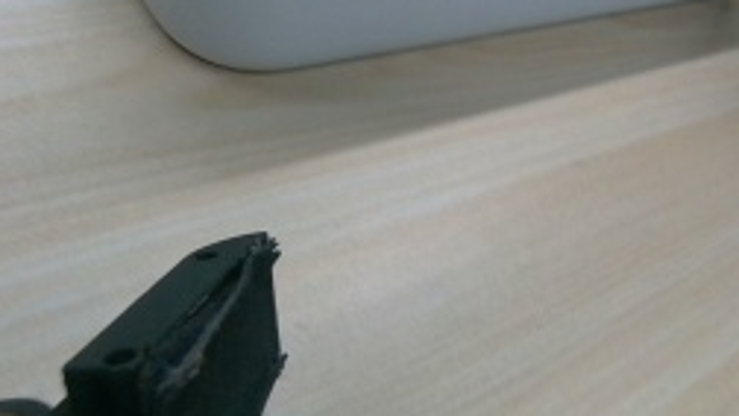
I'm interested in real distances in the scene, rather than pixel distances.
Prompt: Find the distance between the spot at x=652, y=282 and the spot at x=127, y=80. Tell me briefly.
Response: It comes to 16.8 cm.

Prompt: closer to camera: the spot at x=623, y=265 or the spot at x=350, y=388? Tell me briefly.
Response: Pretty sure it's the spot at x=350, y=388.

Prompt: Measured from the camera, is the spot at x=432, y=338 farther than the spot at x=253, y=268?
Response: Yes.

Prompt: Distance of the spot at x=127, y=80 from the lens? Tell me briefly.
Response: I'd say 18.4 cm.

Prompt: What distance separates the spot at x=33, y=86 from the camera? Tell me briefly.
Response: Looks like 17.6 cm.

Prompt: Along the viewing direction, how far away is the spot at x=652, y=282? Tell me briefly.
Response: Approximately 19.7 cm.

